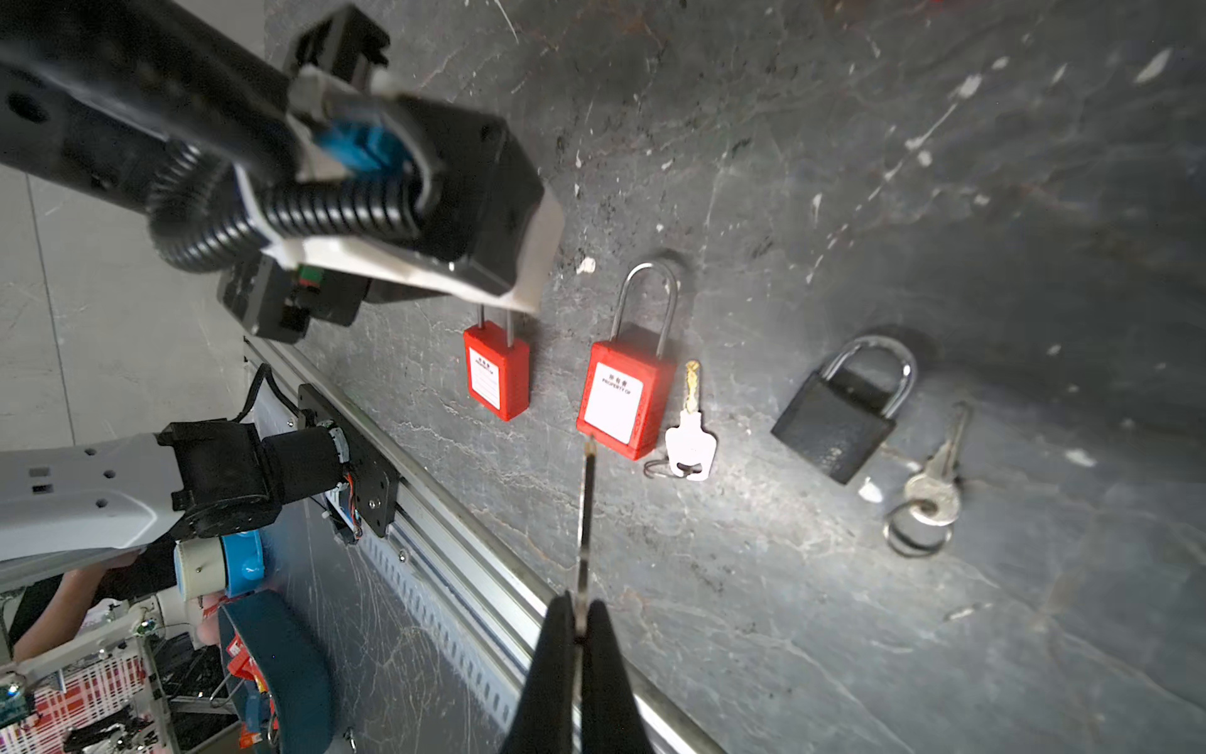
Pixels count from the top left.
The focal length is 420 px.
<question>Would it be a mistake to describe the steel shackle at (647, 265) as being to the left of the small black padlock at (835, 430) in this photo? Answer in JSON.</question>
<answer>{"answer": "no"}</answer>
<question>Measuring in pixels up from the bottom edge of the photo, is the steel shackle at a greater height than the small black padlock at (835, 430)? Answer in JSON.</question>
<answer>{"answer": "yes"}</answer>
<question>A mislabeled point sits on the red padlock at (630, 378) although it was supposed to mark the small black padlock at (835, 430). Is the mistake an offset to the left or right? Answer in JSON.</question>
<answer>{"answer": "left"}</answer>
<question>After trading the spots of the silver key at (931, 491) and the red padlock at (630, 378), which way would the silver key at (931, 491) have moved in the picture, right or left? Answer in JSON.</question>
<answer>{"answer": "left"}</answer>
<question>Suppose the image is mirrored top-to-bottom; is the steel shackle then positioned higher in it than the small black padlock at (835, 430)? Answer in JSON.</question>
<answer>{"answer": "no"}</answer>
<question>From the viewpoint of someone standing in front of the camera but facing away from the lens, on which side, right or left, does the silver key at (931, 491) sit relative to the steel shackle? Answer in JSON.</question>
<answer>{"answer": "right"}</answer>
